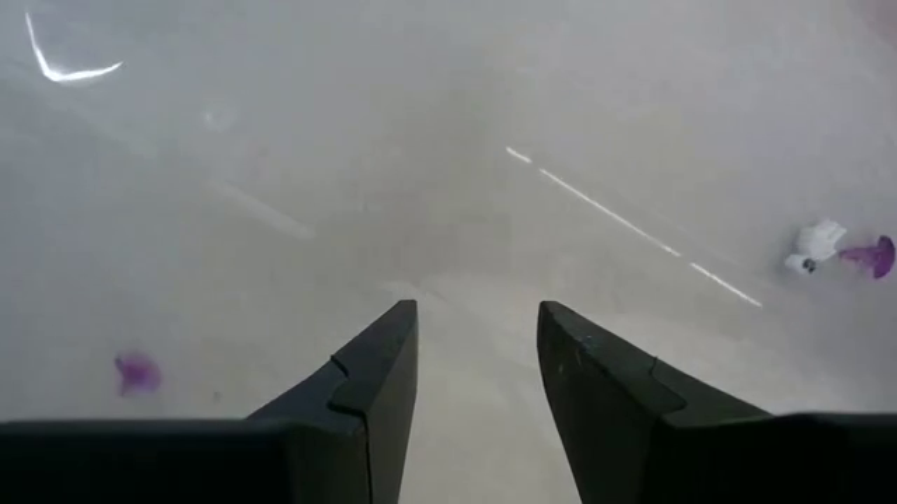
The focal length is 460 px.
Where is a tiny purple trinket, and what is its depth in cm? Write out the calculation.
Location: (138, 370)
Endpoints: (135, 351), (140, 391)
Apparent span = √((140 − 135)² + (391 − 351)²) = 40 px
True span ≈ 2.1 cm
Distance from the camera = focal length × true span ÷ apparent span = 460 × 2.1 ÷ 40 = 24.1 cm
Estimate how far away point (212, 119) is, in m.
0.219
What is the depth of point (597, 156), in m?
0.235
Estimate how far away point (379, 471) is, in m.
0.065
